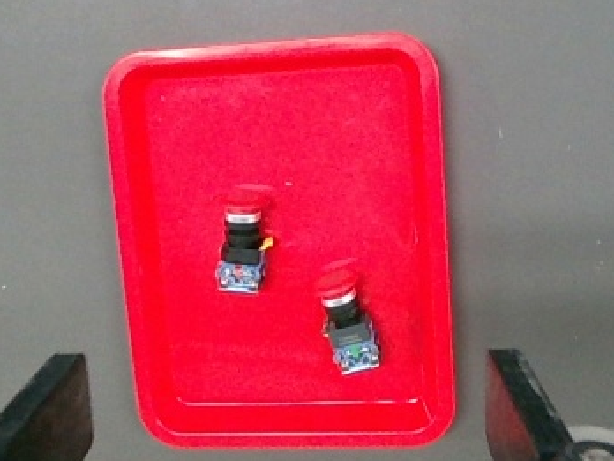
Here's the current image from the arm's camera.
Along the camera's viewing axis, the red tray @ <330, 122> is 0.554 m out.
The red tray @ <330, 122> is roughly 0.267 m across.
